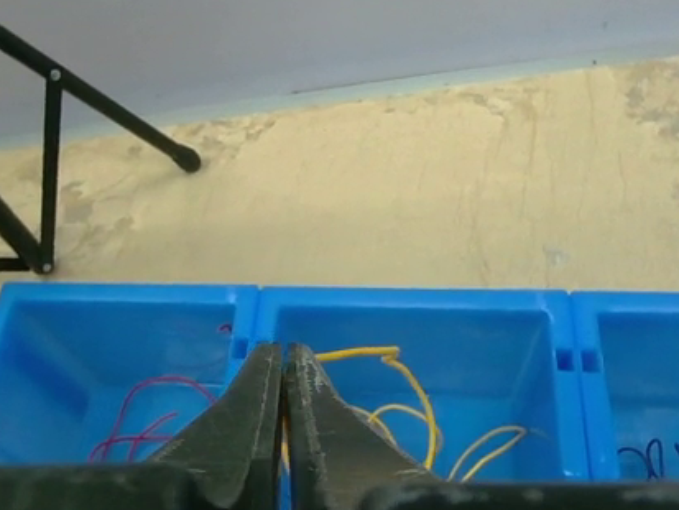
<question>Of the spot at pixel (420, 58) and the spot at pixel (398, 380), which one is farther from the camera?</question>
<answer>Looking at the spot at pixel (398, 380) and the spot at pixel (420, 58), the one further back is the spot at pixel (420, 58).</answer>
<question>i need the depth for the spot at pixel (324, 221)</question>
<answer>In this image, the depth of the spot at pixel (324, 221) is roughly 49.6 cm.</answer>
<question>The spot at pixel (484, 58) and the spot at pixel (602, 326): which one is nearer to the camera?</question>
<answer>Between the spot at pixel (484, 58) and the spot at pixel (602, 326), the lens is nearest to the spot at pixel (602, 326).</answer>
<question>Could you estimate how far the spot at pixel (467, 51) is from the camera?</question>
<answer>The camera is separated from the spot at pixel (467, 51) by 57.0 cm.</answer>
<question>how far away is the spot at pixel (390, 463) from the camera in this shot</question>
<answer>The spot at pixel (390, 463) appears at a camera distance of 8.0 cm.</answer>
